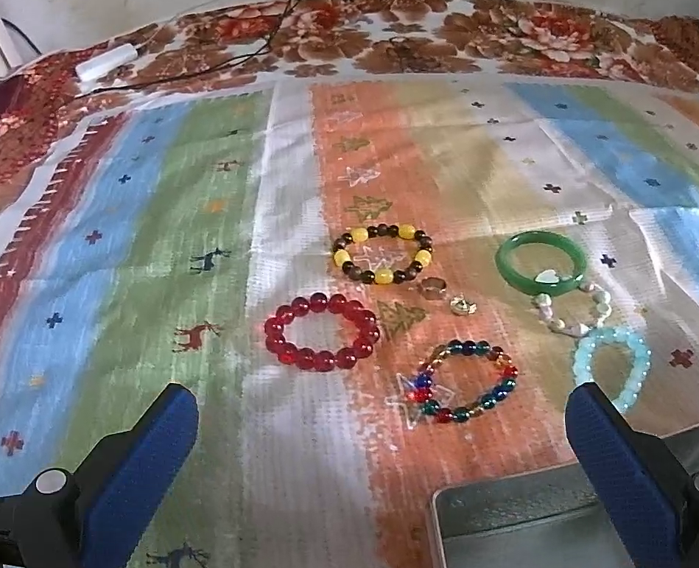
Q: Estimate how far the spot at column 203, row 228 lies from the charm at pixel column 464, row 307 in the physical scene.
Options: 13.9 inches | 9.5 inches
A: 9.5 inches
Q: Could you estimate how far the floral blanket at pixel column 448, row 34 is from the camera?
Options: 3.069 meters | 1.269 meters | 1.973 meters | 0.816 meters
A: 0.816 meters
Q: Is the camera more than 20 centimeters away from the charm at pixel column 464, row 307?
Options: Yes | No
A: Yes
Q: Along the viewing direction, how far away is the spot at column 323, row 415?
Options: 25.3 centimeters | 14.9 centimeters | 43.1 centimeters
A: 25.3 centimeters
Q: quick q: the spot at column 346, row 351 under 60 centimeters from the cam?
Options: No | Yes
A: Yes
